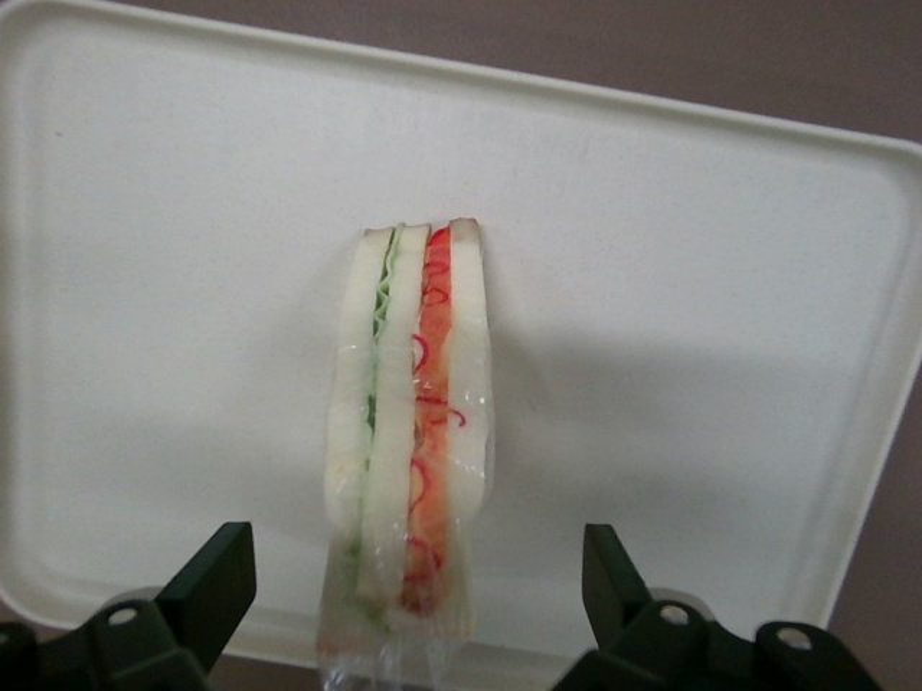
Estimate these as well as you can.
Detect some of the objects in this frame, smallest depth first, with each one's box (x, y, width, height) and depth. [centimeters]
- wrapped sandwich: [317, 219, 176, 459]; 16.7 cm
- white tray: [0, 1, 922, 687]; 23.1 cm

